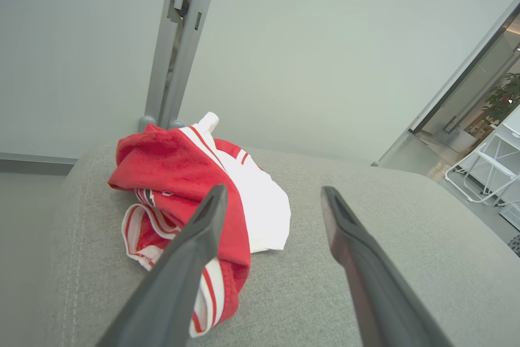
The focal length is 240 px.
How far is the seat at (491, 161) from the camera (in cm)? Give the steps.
True size ≈ 42.5 cm
Endpoints: (477, 147), (512, 182)
Apparent size = √((512 - 477)² + (182 - 147)²) = 49 px
Distance from the camera = focal length · true size / apparent size = 240 · 42.5 / 49 = 208.2 cm
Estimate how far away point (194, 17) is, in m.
0.47
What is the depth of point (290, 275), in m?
0.22
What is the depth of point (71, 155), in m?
0.56
